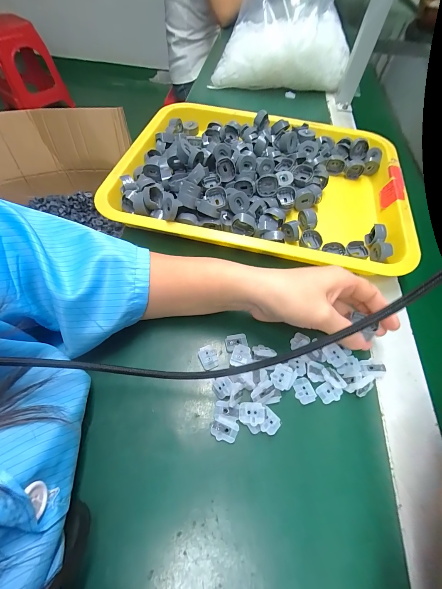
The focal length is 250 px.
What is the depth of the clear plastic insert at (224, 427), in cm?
20.7
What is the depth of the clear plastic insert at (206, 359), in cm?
24.0
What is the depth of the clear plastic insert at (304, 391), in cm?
22.7
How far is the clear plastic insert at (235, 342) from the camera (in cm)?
24.8
